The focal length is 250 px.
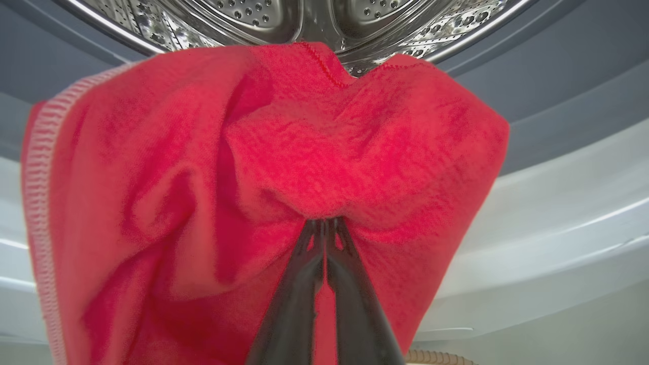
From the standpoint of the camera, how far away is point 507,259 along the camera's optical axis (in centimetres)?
14.4

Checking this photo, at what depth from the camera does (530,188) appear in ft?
0.378

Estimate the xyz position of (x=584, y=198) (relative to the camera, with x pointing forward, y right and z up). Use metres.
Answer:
(0.114, 0.122, -0.002)

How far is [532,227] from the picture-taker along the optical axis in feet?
0.418

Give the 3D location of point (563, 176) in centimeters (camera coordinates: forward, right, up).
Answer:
(10.9, 10.7, 0.8)

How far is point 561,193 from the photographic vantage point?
114mm

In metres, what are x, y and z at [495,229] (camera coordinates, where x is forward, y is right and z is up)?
(0.132, 0.090, -0.019)

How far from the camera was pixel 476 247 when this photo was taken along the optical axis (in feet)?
0.459

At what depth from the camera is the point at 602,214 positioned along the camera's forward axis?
0.116 m

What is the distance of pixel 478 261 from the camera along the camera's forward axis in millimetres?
145

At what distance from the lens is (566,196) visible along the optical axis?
0.114 m

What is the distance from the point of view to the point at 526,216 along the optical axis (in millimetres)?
124
